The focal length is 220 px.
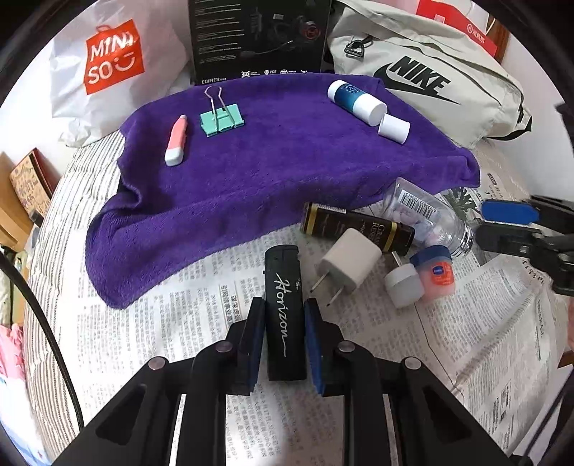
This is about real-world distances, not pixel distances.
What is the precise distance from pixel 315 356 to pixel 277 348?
29 millimetres

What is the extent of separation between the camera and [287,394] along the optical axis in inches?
3.94

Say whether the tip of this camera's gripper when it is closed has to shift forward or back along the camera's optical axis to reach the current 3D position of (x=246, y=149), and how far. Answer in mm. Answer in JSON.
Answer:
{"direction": "forward", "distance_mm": 53}

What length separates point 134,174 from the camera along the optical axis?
13.5cm

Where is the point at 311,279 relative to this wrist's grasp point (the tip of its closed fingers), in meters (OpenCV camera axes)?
(0.018, -0.016, 0.005)

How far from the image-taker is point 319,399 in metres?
0.099

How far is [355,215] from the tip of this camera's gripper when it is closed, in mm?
73

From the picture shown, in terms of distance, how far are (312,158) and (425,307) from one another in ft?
0.495

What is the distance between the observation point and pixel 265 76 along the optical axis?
0.216m

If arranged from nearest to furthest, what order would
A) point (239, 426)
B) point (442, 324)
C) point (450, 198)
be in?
point (239, 426) < point (442, 324) < point (450, 198)

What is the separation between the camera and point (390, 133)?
7.77 inches

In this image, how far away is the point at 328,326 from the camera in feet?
0.306

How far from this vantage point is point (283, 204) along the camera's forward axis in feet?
0.432

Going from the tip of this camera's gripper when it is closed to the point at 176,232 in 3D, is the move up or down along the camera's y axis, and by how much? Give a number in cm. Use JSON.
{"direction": "up", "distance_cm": 4.4}

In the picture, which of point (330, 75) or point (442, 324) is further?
point (330, 75)

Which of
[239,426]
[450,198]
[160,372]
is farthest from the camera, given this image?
[450,198]

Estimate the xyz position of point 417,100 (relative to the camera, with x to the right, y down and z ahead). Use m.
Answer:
(0.210, -0.234, 0.238)

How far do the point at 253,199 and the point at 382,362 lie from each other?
0.339ft

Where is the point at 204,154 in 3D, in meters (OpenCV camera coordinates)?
(-0.072, -0.087, 0.180)

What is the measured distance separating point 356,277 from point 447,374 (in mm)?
101

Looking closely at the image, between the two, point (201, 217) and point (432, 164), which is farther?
point (432, 164)

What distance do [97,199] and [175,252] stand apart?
14.1 centimetres

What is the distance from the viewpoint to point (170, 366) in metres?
0.067

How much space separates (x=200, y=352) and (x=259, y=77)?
292mm

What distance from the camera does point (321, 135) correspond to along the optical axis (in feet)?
0.659

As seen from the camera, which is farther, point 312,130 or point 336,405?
point 312,130

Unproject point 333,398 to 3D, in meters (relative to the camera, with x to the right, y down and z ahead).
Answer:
(0.027, 0.082, 0.099)
